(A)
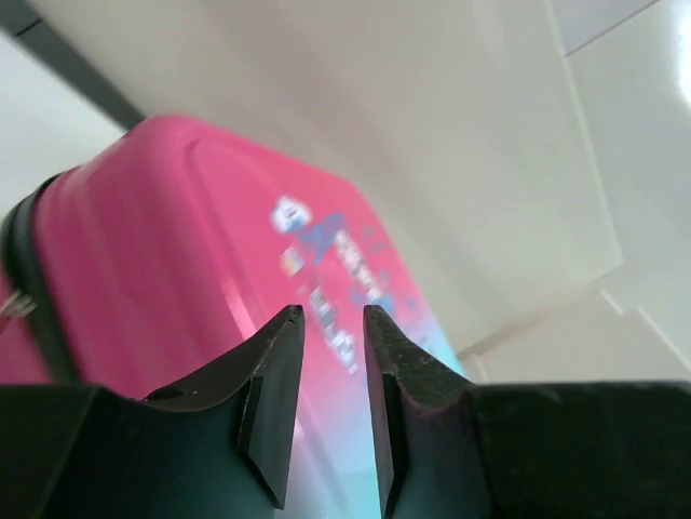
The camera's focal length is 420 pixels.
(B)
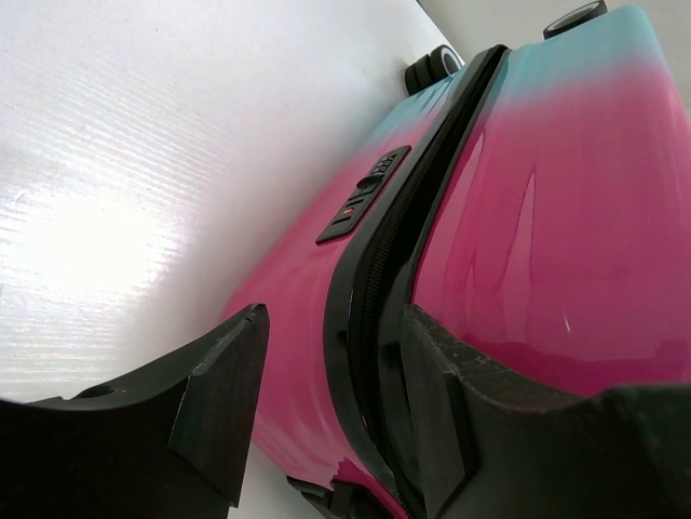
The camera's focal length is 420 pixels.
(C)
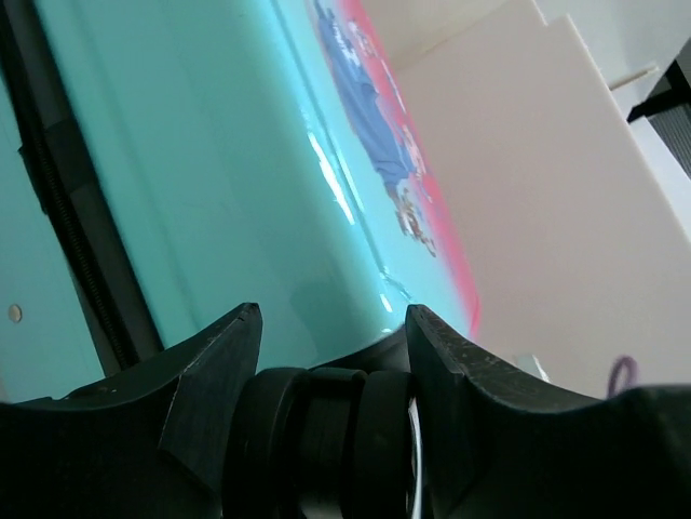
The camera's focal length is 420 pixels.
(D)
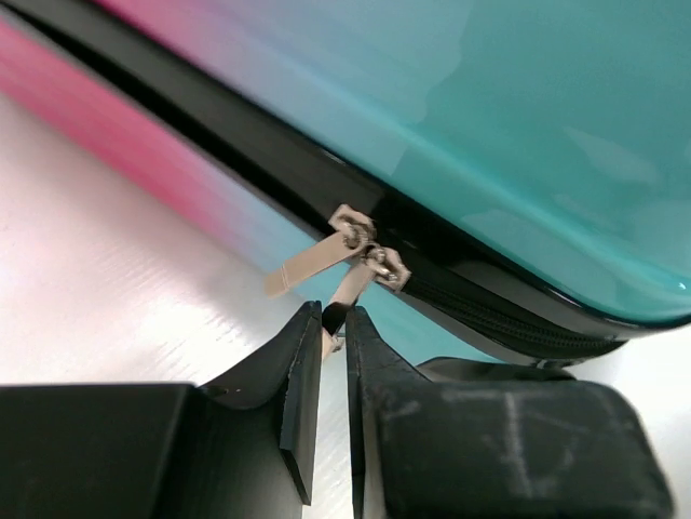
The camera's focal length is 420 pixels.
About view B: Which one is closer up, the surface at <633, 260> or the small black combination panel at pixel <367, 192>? the surface at <633, 260>
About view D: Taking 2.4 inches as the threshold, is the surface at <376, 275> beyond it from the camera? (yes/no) yes
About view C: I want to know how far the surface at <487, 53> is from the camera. It's 29.9 inches away.
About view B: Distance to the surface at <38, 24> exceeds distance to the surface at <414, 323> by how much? It's 2.7 inches farther away.
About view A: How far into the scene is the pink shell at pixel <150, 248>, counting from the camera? Roughly 7.9 inches from the viewpoint.
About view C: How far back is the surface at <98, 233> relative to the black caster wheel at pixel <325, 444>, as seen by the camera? The gap is 3.4 inches.
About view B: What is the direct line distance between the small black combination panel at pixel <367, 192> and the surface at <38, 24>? They're about 6.7 inches apart.
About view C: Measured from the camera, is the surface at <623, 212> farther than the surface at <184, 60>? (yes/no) yes
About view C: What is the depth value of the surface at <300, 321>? Roughly 6.4 inches.
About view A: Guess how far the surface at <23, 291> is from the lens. 8.5 inches from the camera.
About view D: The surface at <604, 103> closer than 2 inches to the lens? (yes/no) no
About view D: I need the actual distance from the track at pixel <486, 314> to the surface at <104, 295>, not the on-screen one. I'd say 7.7 inches.
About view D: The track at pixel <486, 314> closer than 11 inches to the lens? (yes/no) yes
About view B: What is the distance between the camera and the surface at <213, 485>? The depth is 3.6 inches.
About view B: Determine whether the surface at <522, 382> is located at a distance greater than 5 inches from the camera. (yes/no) no
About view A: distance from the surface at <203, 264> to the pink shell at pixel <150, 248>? Estimated: 1.1 inches.
